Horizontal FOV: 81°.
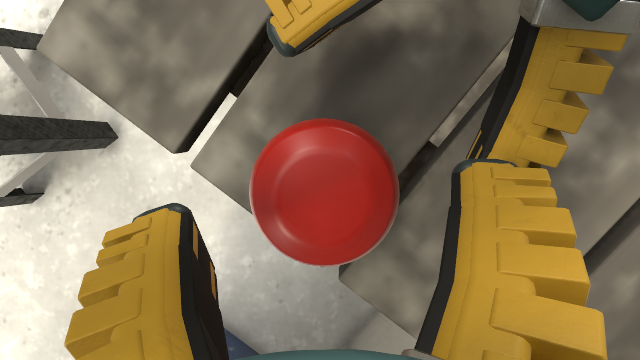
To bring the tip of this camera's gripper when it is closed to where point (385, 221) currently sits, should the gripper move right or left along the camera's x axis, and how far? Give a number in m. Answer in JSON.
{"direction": "right", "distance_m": 0.024}

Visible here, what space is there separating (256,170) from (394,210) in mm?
57

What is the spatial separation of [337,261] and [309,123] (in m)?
0.056

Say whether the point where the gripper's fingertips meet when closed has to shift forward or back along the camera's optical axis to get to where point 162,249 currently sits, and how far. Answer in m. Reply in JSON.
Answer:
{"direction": "back", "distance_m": 0.020}

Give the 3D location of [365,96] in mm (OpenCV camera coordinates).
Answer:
(24, -44, 198)

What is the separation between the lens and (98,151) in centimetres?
102.5

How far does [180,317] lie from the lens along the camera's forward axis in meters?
0.078

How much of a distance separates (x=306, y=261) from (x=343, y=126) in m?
0.056

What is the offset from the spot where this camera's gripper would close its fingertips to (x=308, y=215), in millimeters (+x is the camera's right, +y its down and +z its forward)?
(-6, -4, 28)

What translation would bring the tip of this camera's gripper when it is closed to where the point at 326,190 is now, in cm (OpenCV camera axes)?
(0.1, -1.4, 2.6)

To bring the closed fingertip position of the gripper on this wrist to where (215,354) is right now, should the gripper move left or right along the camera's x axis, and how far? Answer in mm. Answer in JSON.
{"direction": "left", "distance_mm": 23}

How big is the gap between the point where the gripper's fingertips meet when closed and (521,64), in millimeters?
88

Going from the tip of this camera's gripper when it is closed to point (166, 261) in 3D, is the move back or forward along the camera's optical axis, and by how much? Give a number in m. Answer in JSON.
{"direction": "back", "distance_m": 0.024}

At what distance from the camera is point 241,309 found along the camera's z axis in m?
1.064

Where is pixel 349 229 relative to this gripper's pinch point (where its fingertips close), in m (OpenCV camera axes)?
(0.010, 0.002, 0.028)

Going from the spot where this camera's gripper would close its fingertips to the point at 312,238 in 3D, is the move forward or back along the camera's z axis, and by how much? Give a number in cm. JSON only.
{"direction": "forward", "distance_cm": 3.0}

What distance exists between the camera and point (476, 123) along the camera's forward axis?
196 mm

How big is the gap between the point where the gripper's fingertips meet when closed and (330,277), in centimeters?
95.0

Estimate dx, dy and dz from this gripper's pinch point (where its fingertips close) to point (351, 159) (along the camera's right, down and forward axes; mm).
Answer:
(11, -25, 24)

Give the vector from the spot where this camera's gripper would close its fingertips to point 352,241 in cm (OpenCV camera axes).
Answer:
(1.1, 0.7, 2.9)
